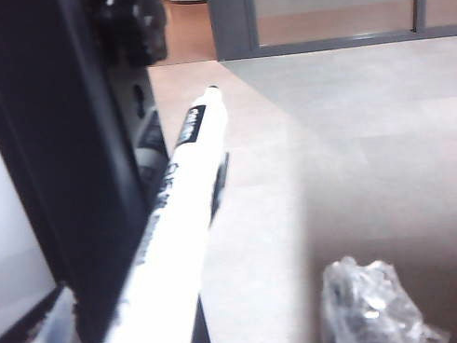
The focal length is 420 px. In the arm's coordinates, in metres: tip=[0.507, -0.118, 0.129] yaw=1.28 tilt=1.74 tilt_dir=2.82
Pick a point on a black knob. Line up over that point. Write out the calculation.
Black knob: pixel (127, 6)
Where the gripper would land: (199, 287)
Error right in the picture ≈ -0.006 m
Error up in the picture ≈ 0.015 m
Picture right, in the arm's axes = (cos(yaw), sin(yaw)) = (cos(1.28), sin(1.28)) = (0.287, 0.958)
Picture up, in the arm's axes = (-sin(yaw), cos(yaw)) = (-0.958, 0.287)
Move = error right * picture right + error up * picture up = -0.006 * (0.287, 0.958) + 0.015 * (-0.958, 0.287) = (-0.016, -0.001) m
New position = tip + move = (0.507, -0.118) + (-0.016, -0.001) = (0.491, -0.119) m
Distance to move = sqrt((-0.016)^2 + (-0.001)^2) = 0.016 m
Already lined up (within 0.02 m)? 0.016 < 0.02, so yes
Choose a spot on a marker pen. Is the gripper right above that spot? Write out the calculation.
Marker pen: pixel (182, 190)
Where the gripper would land: (199, 287)
Error right in the picture ≈ -0.004 m
Error up in the picture ≈ 0.019 m
Picture right, in the arm's axes = (cos(yaw), sin(yaw)) = (cos(1.28), sin(1.28)) = (0.287, 0.958)
Picture up, in the arm's axes = (-sin(yaw), cos(yaw)) = (-0.958, 0.287)
Move = error right * picture right + error up * picture up = -0.004 * (0.287, 0.958) + 0.019 * (-0.958, 0.287) = (-0.019, 0.002) m
New position = tip + move = (0.507, -0.118) + (-0.019, 0.002) = (0.488, -0.116) m
Distance to move = sqrt((-0.019)^2 + 0.002^2) = 0.019 m
Lined up (within 0.02 m)? 0.019 < 0.02, so yes
